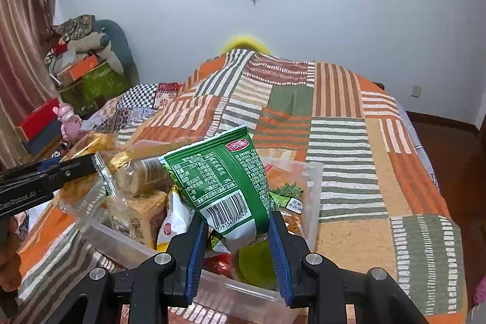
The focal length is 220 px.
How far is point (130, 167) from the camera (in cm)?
16.5
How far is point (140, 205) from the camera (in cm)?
16.6
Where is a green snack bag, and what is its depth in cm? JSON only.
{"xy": [219, 175], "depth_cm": 10.9}
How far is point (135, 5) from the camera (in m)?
1.16
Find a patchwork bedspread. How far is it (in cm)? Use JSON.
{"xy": [385, 215], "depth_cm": 20.9}
